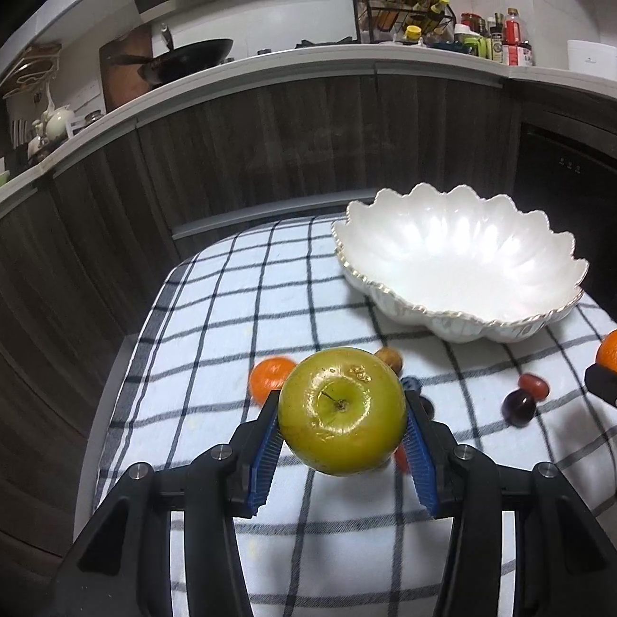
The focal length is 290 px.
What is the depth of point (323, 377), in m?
0.094
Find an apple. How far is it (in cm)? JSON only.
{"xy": [341, 407], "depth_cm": 9.0}
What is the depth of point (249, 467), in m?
0.069
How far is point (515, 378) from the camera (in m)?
0.219
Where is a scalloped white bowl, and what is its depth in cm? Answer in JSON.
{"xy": [465, 266], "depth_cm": 33.2}
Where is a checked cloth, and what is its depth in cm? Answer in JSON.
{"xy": [331, 547], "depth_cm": 14.2}
